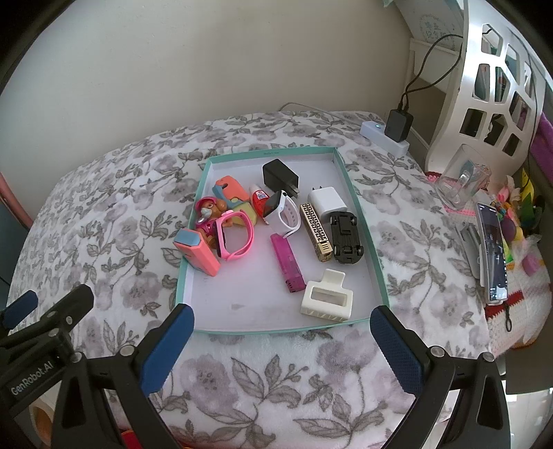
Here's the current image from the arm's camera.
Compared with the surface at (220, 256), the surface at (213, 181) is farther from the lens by 10.2 centimetres.
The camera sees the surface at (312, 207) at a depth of 28.7 centimetres.
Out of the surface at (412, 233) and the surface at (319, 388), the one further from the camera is the surface at (412, 233).
